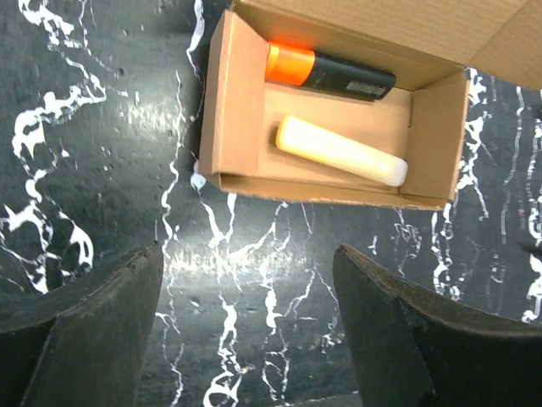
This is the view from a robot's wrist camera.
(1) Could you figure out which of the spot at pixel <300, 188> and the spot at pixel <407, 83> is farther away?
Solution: Looks like the spot at pixel <407, 83>.
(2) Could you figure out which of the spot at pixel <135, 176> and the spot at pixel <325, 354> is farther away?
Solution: Looks like the spot at pixel <325, 354>.
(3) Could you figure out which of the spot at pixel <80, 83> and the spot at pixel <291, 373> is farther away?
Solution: Looks like the spot at pixel <291, 373>.
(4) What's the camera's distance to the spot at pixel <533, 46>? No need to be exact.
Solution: Maybe 232 millimetres.
